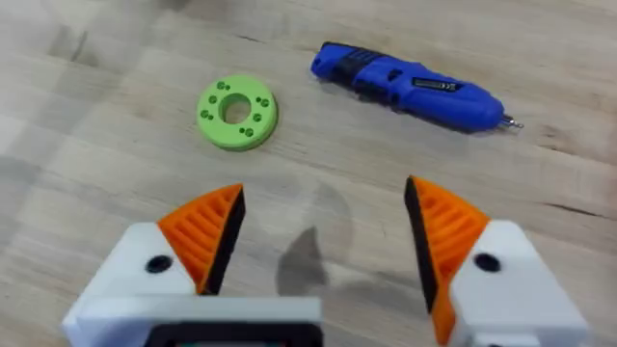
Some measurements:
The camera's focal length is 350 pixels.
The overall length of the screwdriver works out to 24 centimetres.
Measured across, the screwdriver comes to 5 centimetres.
